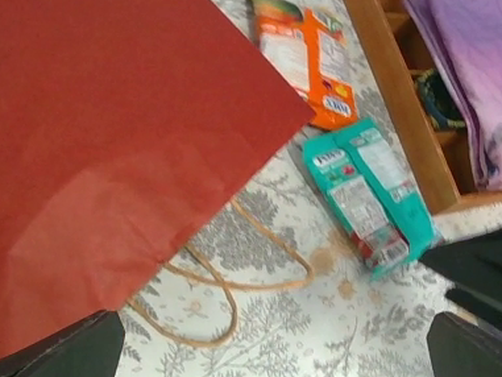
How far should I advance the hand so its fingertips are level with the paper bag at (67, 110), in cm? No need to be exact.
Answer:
20 cm
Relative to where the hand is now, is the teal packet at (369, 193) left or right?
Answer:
Right
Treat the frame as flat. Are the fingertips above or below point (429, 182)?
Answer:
Below
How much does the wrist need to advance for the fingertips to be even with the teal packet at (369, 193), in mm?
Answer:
332 mm
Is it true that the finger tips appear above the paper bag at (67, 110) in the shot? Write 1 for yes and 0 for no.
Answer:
0
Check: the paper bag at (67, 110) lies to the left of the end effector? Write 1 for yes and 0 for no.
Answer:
1
